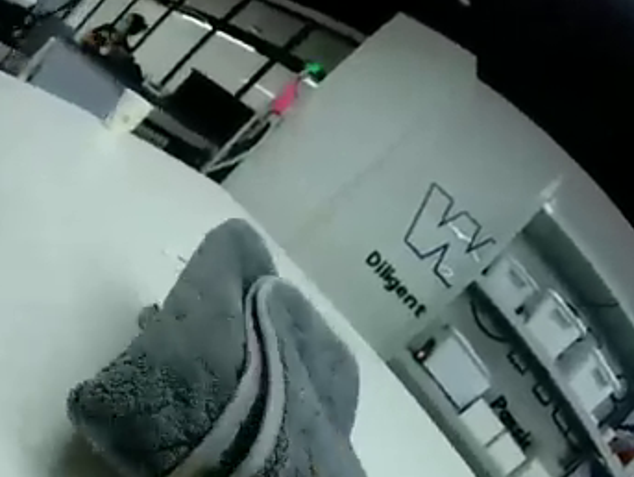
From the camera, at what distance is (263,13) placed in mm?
3726

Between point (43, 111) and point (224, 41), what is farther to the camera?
point (224, 41)

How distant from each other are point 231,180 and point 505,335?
210.4 cm

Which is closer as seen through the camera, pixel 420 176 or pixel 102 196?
pixel 102 196

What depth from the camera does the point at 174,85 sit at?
3.838 meters

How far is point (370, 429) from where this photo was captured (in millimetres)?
425

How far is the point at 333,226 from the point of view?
2.619m

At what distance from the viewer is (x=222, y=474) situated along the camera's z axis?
104mm

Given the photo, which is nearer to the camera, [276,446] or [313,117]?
[276,446]

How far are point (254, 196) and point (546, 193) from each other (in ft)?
6.081

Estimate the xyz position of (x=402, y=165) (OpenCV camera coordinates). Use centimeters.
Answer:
(58.1, -50.6, 259.6)

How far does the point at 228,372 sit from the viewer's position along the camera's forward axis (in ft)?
0.413

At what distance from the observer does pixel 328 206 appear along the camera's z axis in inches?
103.69

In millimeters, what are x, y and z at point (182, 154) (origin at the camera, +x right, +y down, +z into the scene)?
(-861, -586, 2460)

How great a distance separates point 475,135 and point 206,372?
2780mm

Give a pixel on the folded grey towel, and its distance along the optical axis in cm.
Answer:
[217, 374], 12.3 cm

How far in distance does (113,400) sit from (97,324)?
4.72 inches

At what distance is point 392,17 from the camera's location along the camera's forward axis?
287.4 centimetres
